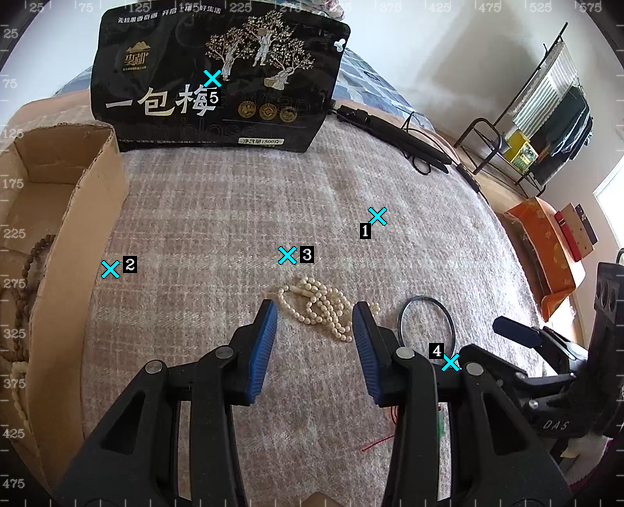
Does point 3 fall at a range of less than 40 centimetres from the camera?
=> Yes
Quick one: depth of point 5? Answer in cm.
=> Around 15.9 centimetres
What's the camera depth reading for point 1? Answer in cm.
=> Around 23.5 centimetres
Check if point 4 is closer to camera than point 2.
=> No
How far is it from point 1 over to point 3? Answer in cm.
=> Around 10.8 centimetres
